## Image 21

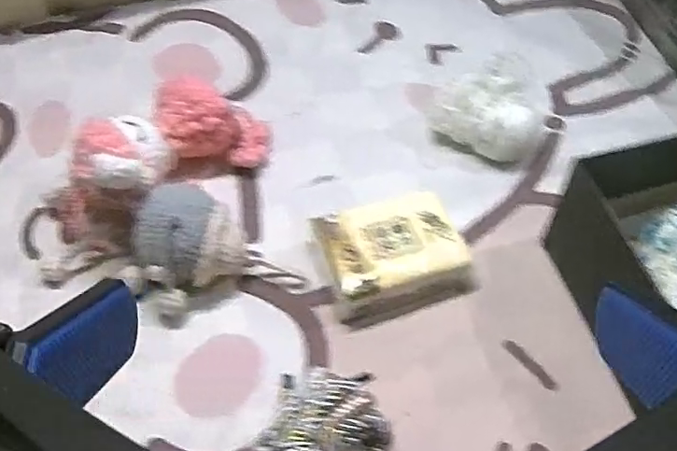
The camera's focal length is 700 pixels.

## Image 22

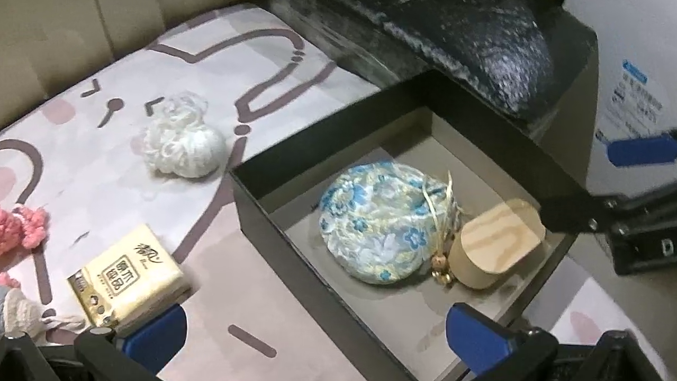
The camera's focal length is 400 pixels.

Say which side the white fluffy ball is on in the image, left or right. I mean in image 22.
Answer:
left
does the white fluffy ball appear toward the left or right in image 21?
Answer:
right
